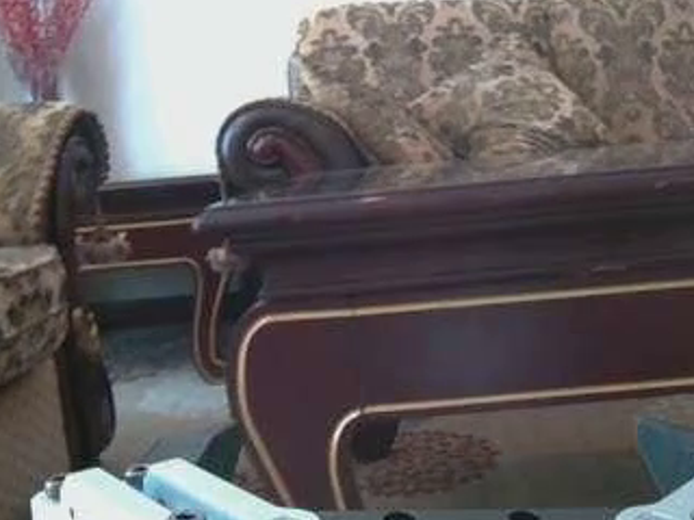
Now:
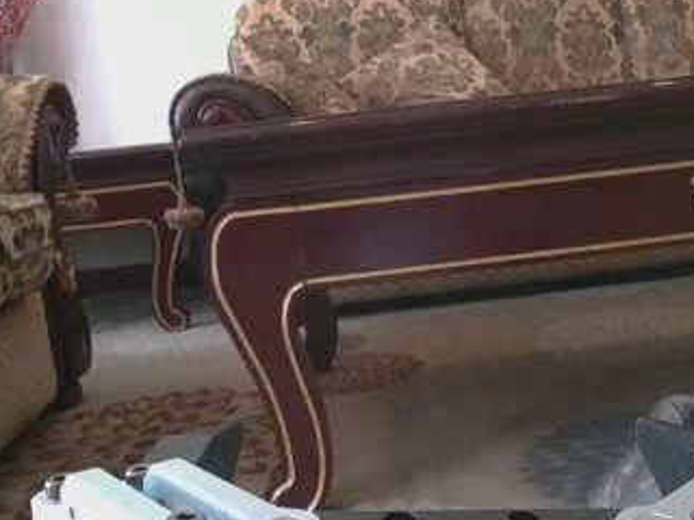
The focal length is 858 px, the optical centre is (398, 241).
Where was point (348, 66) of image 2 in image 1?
[418, 88]
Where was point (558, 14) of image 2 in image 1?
[655, 33]
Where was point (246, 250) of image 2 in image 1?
[281, 367]
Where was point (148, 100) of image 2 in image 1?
[200, 119]
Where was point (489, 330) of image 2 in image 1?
[576, 408]
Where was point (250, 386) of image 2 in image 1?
hidden
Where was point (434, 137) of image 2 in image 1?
[546, 223]
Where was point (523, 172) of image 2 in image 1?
[667, 271]
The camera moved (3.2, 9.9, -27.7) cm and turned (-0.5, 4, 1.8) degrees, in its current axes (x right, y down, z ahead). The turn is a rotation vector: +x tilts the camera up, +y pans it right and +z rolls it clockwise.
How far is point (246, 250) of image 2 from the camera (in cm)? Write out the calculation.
Match in image 1: (281, 367)
Lens distortion: small
Corrected for the turn = (281, 367) rotated by (0.5, -4, -1.8) degrees = (223, 365)
Shift in y = 365 - 250 = 115 px
Pixels from centre = 365 - 241 = 124 px
Depth = (focal length * move down - pixels from centre * move ahead) / shift = (858 * 9.9 - 124 * (-27.7)) / 115 = (8494.2 - (-3434.8)) / 115 = 11929 / 115 = 103.7 cm
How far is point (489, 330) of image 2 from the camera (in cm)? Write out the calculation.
Match in image 1: (576, 408)
Lens distortion: small
Corrected for the turn = (576, 408) rotated by (0.5, -4, -1.8) degrees = (519, 394)
Shift in y = 394 - 330 = 64 px
Pixels from centre = 394 - 241 = 153 px
Depth = (focal length * move down - pixels from centre * move ahead) / shift = (858 * 9.9 - 153 * (-27.7)) / 64 = (8494.2 - (-4238.1)) / 64 = 12732.3 / 64 = 198.9 cm
